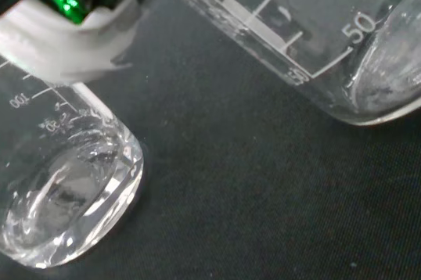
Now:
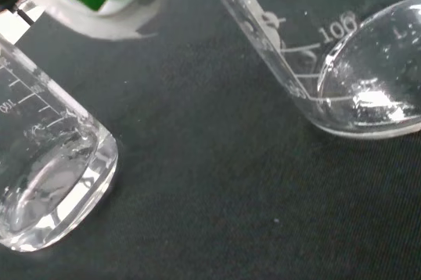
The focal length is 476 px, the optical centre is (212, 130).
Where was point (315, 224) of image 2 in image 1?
[408, 274]
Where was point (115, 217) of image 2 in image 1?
[144, 236]
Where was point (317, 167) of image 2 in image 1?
[401, 201]
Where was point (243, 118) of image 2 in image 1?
[296, 130]
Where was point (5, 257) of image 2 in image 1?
[16, 274]
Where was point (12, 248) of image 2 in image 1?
[24, 263]
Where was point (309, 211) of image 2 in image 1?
[397, 257]
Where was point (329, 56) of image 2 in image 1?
moved
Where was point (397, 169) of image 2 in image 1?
out of view
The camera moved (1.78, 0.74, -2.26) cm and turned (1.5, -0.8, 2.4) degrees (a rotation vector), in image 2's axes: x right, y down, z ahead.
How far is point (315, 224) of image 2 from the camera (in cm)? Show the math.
Same point in image 1: (408, 274)
Lens distortion: small
Corrected for the turn = (408, 274) rotated by (-1.5, 0.8, -2.4) degrees = (424, 280)
Shift in x = 424 - 315 = 109 px
Pixels from centre = 424 - 212 = 212 px
Depth = (focal length * move right - pixels from centre * move ahead) / shift = (476 * 1.78 - 212 * (-2.26)) / 109 = (847.28 - (-479.12)) / 109 = 1326.4 / 109 = 12.2 cm
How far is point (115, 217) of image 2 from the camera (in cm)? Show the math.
Same point in image 1: (144, 236)
Lens distortion: small
Corrected for the turn = (144, 236) rotated by (-1.5, 0.8, -2.4) degrees = (155, 252)
Shift in x = 155 - 115 = 40 px
Pixels from centre = 155 - 212 = -57 px
Depth = (focal length * move right - pixels from centre * move ahead) / shift = (476 * 1.78 - (-57) * (-2.26)) / 40 = (847.28 - 128.82) / 40 = 718.46 / 40 = 18.0 cm
